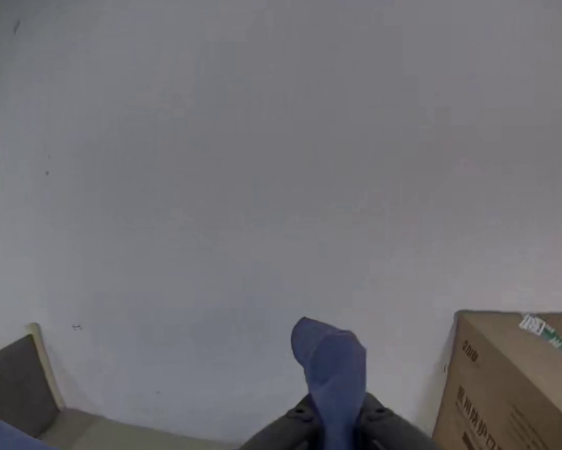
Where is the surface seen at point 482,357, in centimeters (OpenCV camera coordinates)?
(46.7, 29.9, 52.4)

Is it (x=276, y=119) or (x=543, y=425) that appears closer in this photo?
(x=543, y=425)

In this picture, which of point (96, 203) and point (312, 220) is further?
point (96, 203)

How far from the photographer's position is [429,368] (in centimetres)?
70.9

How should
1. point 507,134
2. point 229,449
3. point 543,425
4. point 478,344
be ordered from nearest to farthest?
point 543,425 → point 478,344 → point 507,134 → point 229,449

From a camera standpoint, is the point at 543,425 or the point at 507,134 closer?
the point at 543,425

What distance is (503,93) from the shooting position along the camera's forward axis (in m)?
0.623

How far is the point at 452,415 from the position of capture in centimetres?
60.9

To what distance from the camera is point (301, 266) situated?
0.747 metres

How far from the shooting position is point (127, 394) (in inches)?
33.89

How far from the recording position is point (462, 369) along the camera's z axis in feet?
2.011

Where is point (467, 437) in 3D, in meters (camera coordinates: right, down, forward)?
(0.453, 0.523, 0.493)

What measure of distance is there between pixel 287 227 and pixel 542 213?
741 mm

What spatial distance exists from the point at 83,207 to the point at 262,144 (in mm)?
616

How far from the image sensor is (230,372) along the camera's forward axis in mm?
792

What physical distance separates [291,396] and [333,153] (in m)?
0.692

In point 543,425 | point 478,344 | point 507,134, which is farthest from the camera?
point 507,134

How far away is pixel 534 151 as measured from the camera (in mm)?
617

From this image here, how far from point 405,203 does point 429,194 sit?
0.220 feet

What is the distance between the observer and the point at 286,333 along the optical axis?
76.1 centimetres

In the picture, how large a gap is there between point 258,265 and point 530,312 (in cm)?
82.6

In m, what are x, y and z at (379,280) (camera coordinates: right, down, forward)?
(0.254, 0.139, 0.719)

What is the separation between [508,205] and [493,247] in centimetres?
13.1
